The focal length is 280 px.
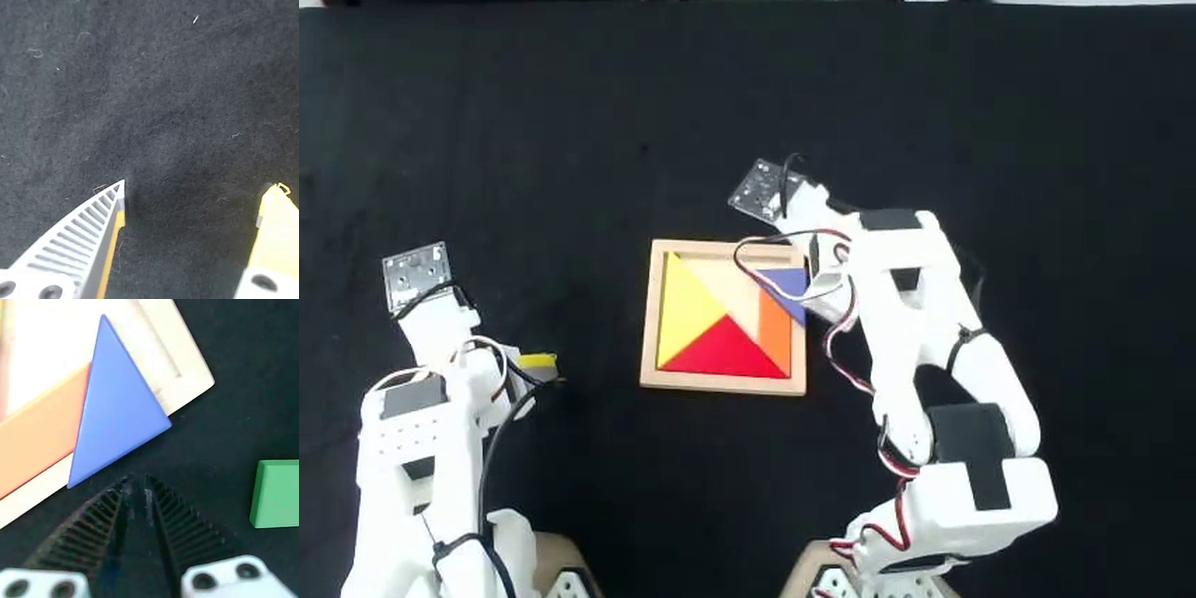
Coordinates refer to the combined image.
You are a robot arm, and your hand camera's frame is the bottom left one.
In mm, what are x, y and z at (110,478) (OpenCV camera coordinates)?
(-19, 14, 136)

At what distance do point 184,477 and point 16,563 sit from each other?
3.76 inches

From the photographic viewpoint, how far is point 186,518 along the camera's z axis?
10.0 cm

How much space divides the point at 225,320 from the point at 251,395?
0.117 feet

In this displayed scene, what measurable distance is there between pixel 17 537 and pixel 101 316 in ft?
0.361

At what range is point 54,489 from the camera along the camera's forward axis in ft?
0.428

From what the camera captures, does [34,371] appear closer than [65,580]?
No

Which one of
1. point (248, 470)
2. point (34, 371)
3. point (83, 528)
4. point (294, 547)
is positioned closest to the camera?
point (83, 528)

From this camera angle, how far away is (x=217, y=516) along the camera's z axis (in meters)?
0.151

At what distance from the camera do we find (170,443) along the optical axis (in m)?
0.134

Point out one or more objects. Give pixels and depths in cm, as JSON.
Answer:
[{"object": "green square", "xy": [290, 494], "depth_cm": 13.9}, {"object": "blue triangle", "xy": [115, 405], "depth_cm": 11.7}]

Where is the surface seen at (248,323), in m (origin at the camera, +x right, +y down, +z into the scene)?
(0.042, -0.054, 0.119)

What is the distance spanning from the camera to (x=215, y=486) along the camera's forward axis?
144 mm

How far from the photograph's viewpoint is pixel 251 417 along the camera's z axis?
0.439ft

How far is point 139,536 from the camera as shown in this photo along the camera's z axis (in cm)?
15.0

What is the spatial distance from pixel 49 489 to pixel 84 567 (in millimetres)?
58

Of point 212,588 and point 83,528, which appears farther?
point 83,528

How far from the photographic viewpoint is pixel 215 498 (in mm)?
147
